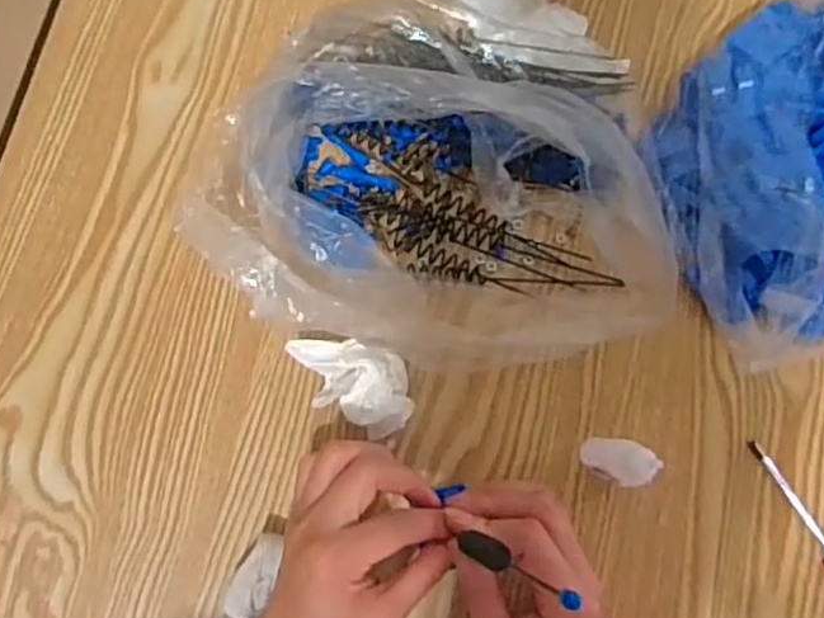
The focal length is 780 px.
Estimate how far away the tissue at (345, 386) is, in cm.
46.0
